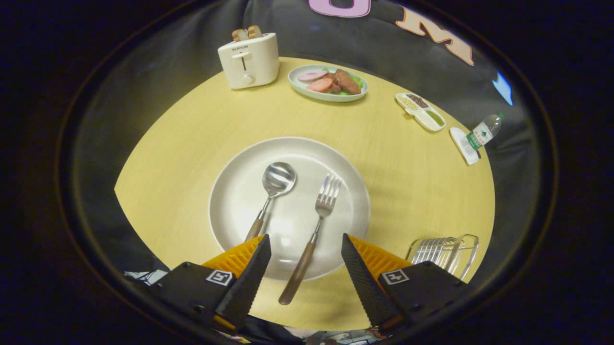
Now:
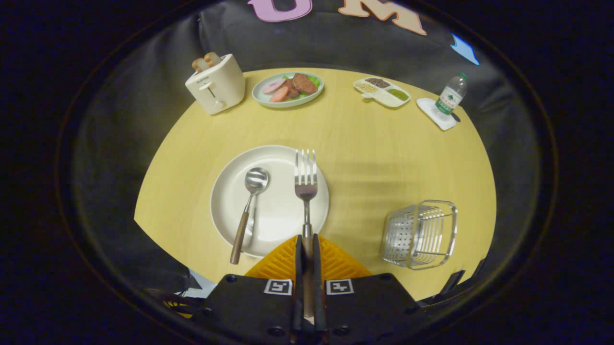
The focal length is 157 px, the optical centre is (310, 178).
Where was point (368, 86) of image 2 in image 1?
[409, 102]
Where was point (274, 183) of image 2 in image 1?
[299, 185]
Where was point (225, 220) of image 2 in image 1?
[225, 223]
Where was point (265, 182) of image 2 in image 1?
[290, 183]
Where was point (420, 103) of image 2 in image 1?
[452, 132]
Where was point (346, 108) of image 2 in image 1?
[386, 118]
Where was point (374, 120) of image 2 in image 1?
[412, 138]
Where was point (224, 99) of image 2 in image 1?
[255, 75]
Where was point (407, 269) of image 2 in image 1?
hidden
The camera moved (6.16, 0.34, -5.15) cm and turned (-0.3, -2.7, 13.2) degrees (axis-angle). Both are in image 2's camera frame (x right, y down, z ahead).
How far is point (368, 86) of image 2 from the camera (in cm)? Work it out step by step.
In image 1: (409, 102)
Lens distortion: too large to triangulate
Estimated depth ≈ 37.9 cm
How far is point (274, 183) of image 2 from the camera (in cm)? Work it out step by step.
In image 1: (299, 185)
Lens distortion: small
Without the rotation = (299, 185) rotated by (0.3, 2.7, -13.2) degrees = (308, 186)
Parallax in x = 308 - 274 = 34 px
Pixels from centre = 308 - 310 = -2 px
Depth = (focal length * move right - pixels from centre * move ahead) / parallax = (157 * 6.16 - (-2) * (-5.15)) / 34 = (967.12 - 10.3) / 34 = 956.82 / 34 = 28.1 cm
